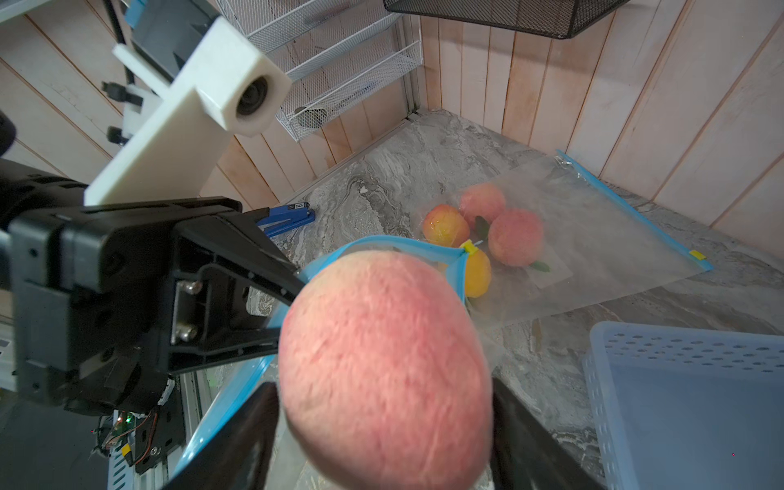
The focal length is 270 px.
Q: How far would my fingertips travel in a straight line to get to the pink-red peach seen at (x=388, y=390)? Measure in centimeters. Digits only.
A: 3.0
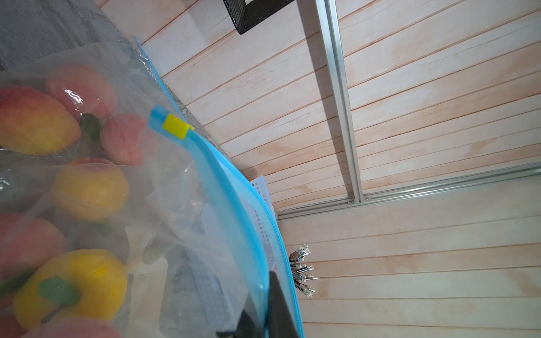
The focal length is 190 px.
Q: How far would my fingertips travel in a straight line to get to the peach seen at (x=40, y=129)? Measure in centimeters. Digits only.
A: 28.1
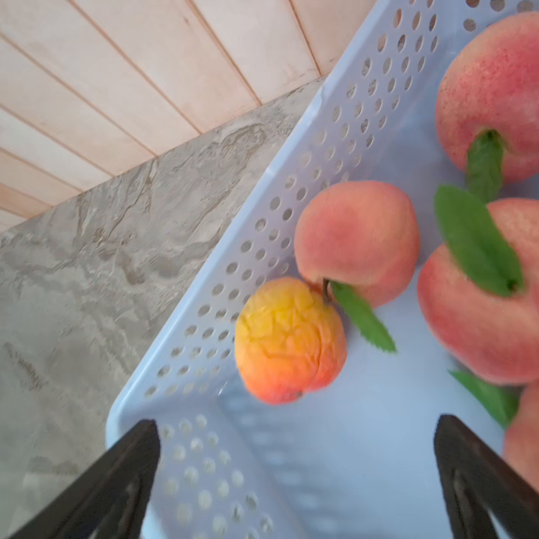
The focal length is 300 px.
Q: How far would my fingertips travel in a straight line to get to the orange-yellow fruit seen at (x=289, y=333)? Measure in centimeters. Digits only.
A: 6.8
